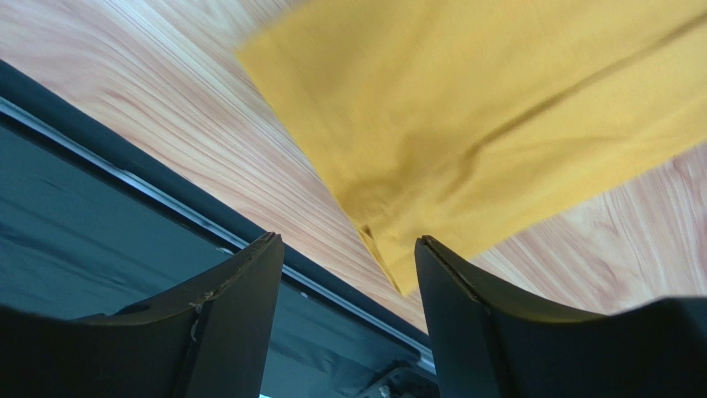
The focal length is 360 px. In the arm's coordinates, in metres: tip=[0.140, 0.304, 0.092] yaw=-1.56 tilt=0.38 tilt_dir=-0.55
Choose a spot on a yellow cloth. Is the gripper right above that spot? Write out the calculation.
Yellow cloth: at (472, 111)
Going straight down, the gripper lands at: (322, 160)
Error right in the picture ~ 0.093 m
Error up in the picture ~ 0.023 m
Picture right, in the arm's axes = (cos(yaw), sin(yaw)) = (cos(-1.56), sin(-1.56)) = (0.011, -1.000)
Picture up, in the arm's axes = (-sin(yaw), cos(yaw)) = (1.000, 0.011)
Move = error right * picture right + error up * picture up = 0.093 * (0.011, -1.000) + 0.023 * (1.000, 0.011) = (0.024, -0.093) m
Goal = tip + move = (0.140, 0.304) + (0.024, -0.093) = (0.164, 0.211) m
Length of the move = sqrt(0.024**2 + (-0.093)**2) = 0.096 m
Lined up (within 0.02 m)? 0.096 >= 0.02, so no
